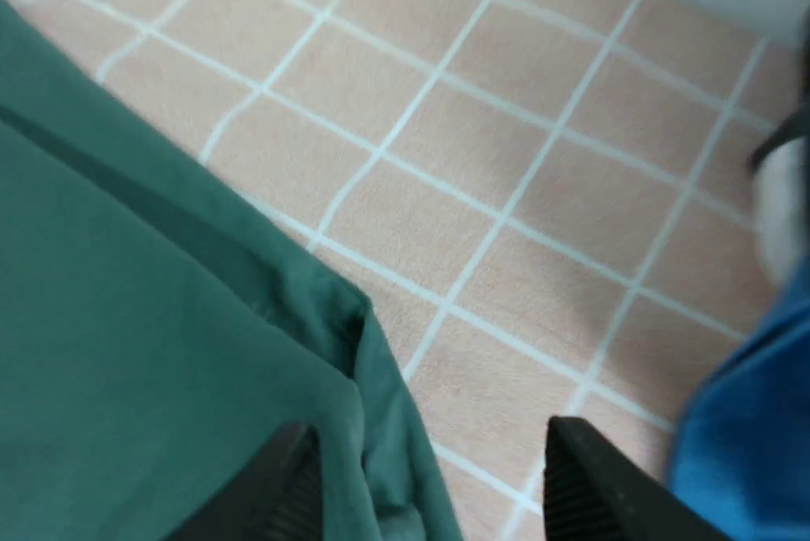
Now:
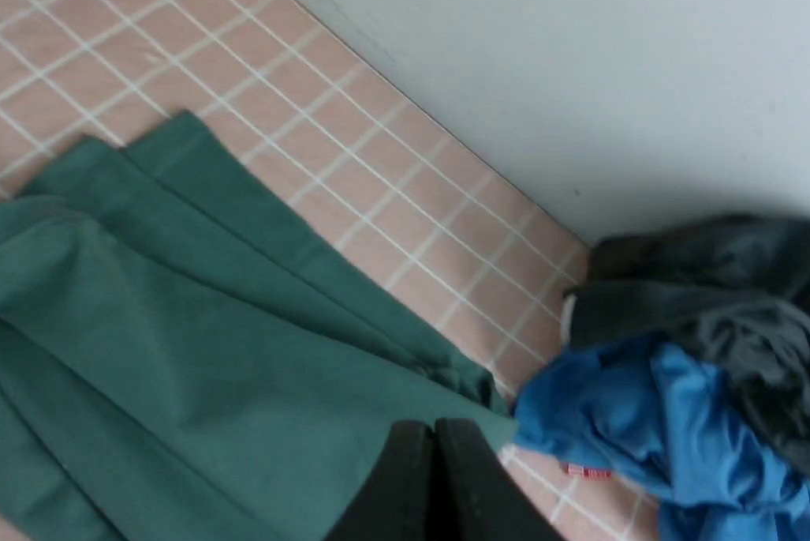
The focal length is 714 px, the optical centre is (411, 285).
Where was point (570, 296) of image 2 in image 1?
[777, 156]
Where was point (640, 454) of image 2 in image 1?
out of view
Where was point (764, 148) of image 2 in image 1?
out of view
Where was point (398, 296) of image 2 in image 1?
[349, 241]
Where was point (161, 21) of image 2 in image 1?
out of view
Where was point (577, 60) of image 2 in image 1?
out of view
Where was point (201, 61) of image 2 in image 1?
out of view
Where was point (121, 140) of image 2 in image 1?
out of view
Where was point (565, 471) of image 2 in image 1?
out of view
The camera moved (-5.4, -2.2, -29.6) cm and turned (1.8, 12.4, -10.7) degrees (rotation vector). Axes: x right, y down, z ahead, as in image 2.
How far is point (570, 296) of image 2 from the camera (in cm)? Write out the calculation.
Same point in image 1: (777, 156)
Lens distortion: small
Without the rotation = (777, 156) rotated by (-1.8, -12.4, 10.7) degrees = (612, 239)
Parallax in y = 239 - 296 = -57 px
Pixels from centre = 239 - 285 = -46 px
Depth = (focal length * move down - pixels from centre * move ahead) / parallax = (714 * (-2.2) - (-46) * (-29.6)) / (-57) = (-1570.8 - 1361.6) / (-57) = -2932.4 / (-57) = 51.4 cm
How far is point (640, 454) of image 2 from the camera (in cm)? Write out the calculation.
Same point in image 1: out of view, so can't triangulate
Estimated depth: about 42.5 cm
